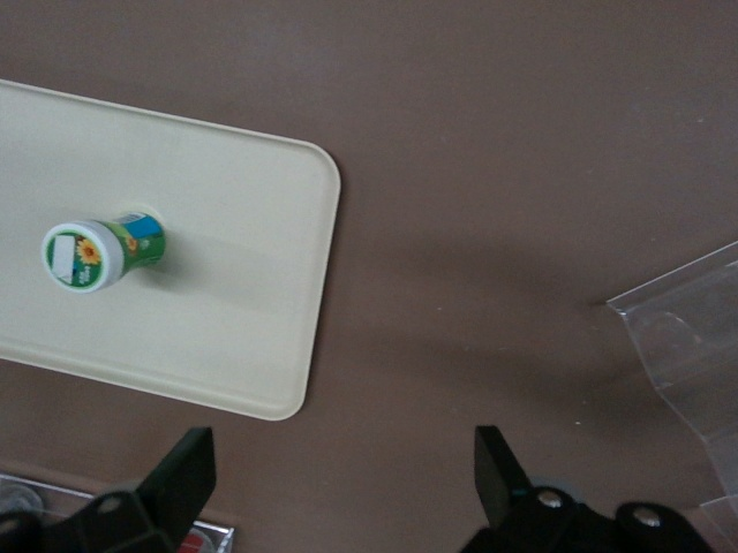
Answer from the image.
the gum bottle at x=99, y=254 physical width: 0.049 m
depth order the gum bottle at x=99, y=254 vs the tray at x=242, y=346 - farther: the tray
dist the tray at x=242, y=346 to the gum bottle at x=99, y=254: 0.151 m
